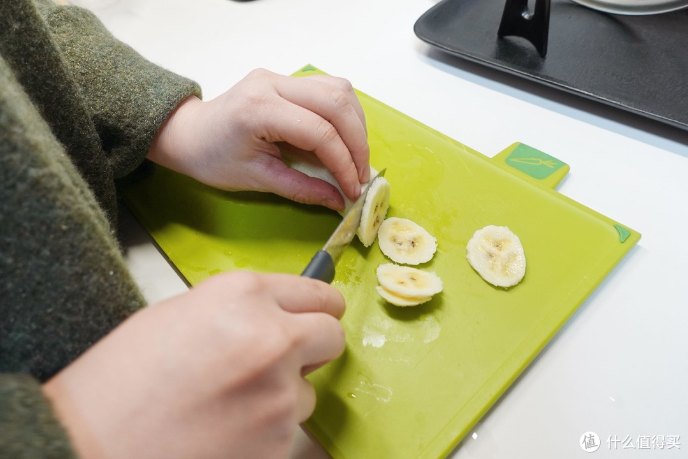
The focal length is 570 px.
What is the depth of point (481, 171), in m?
0.370
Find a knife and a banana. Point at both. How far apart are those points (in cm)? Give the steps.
Knife: pixel (337, 240), depth ≈ 30.7 cm
Banana: pixel (369, 204), depth ≈ 32.3 cm
Gap across the image ≈ 2.7 cm
Depth gap = 32.3 - 30.7 = 1.6 cm
Total distance = sqrt(gap across the image^2 + depth gap^2) = sqrt(2.7^2 + 1.6^2) = 3.1 cm
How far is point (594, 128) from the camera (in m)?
0.420
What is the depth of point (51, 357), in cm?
21.4
